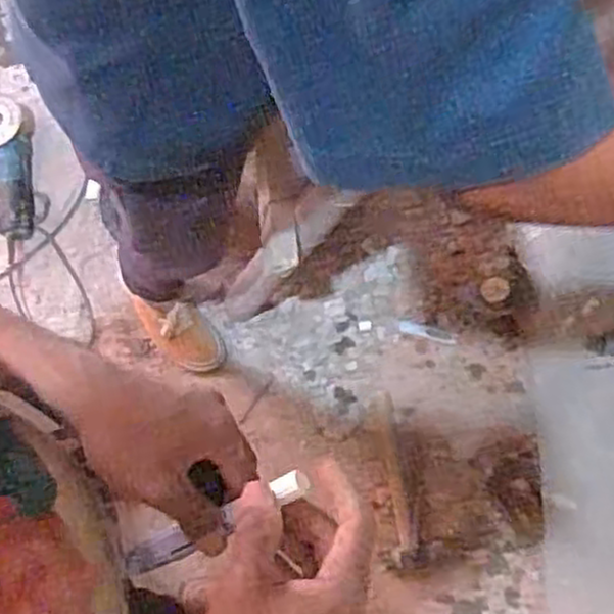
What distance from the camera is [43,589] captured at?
0.358m

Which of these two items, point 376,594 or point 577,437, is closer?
point 577,437

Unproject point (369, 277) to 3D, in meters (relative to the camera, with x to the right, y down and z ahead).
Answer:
(0.110, -0.058, 1.517)

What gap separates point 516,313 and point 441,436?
0.254 metres

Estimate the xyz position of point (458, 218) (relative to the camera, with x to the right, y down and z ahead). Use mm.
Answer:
(265, -164, 1484)

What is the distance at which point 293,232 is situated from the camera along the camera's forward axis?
3.510 ft

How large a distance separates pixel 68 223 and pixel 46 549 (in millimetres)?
1178

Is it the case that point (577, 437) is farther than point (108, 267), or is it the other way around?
point (108, 267)

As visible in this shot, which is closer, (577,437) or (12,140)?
(577,437)

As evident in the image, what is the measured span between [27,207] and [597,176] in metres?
1.306

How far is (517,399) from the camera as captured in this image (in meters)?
1.453

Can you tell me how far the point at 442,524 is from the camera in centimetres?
144.6

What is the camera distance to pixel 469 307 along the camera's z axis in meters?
1.490

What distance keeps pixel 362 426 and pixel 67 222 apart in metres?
0.674

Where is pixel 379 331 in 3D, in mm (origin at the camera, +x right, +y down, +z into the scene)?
(127, 43, 1508)

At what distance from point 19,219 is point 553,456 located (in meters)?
1.013

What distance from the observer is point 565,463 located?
3.919ft

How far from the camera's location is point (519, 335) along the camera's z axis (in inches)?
57.58

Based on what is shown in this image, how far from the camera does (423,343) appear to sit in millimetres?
1498

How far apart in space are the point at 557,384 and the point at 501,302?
22.2 centimetres

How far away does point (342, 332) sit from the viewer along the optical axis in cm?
151.0
